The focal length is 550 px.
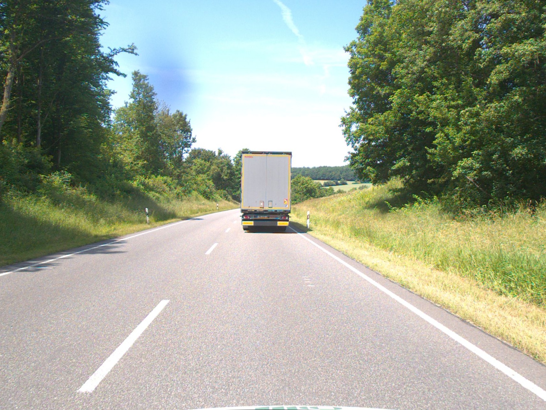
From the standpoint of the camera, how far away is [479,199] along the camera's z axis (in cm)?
2140

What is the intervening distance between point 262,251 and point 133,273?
20.5 ft

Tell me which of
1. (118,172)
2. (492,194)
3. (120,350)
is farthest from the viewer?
(118,172)

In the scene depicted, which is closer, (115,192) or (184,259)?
(184,259)

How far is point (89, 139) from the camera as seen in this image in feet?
172

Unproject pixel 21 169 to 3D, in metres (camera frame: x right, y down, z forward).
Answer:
(-15.53, -2.07, 33.92)

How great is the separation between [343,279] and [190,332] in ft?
17.6

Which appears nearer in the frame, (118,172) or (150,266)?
(150,266)

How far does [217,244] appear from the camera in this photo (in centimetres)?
1976

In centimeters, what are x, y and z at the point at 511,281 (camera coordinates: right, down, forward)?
(440, 134, 1020)

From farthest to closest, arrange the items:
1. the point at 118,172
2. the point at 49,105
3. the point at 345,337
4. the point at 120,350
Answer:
the point at 118,172, the point at 49,105, the point at 345,337, the point at 120,350

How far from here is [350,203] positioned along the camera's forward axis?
45.7 meters

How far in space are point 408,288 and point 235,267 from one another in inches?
180

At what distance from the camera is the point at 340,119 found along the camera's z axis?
138 feet

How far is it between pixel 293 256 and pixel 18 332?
10.3 m

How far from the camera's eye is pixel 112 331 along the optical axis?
652 centimetres

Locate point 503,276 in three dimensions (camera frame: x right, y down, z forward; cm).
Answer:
(431, 127, 1031)

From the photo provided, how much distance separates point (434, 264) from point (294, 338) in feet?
29.2

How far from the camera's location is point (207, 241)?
2143 centimetres

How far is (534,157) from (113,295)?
1750 centimetres

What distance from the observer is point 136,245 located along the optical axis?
18.9 metres

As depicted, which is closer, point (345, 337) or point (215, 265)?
point (345, 337)

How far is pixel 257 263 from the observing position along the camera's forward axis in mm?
14161
